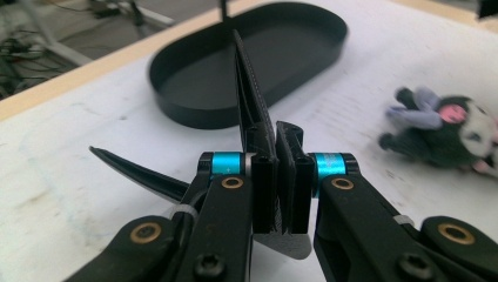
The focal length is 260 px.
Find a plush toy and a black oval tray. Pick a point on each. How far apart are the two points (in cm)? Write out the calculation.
Plush toy: pixel (449, 138), depth ≈ 22.0 cm
Black oval tray: pixel (293, 33), depth ≈ 40.6 cm
Offset across the image ≈ 19.9 cm
Depth offset = 40.6 − 22.0 = 18.6 cm
Distance = √(offset across the image² + depth offset²) = √(19.9² + 18.6²) = 27.2 cm
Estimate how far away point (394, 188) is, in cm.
23.1
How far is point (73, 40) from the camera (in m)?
1.569
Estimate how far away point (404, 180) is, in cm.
23.7
